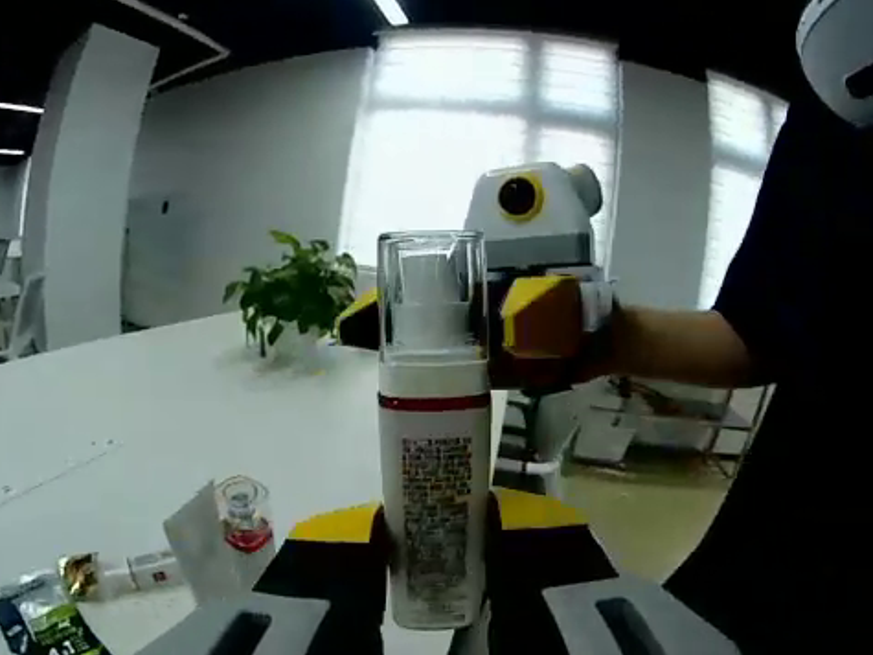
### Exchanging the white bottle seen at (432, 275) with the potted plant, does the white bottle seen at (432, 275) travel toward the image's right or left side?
Left.

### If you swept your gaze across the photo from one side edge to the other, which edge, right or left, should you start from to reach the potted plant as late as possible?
Right.

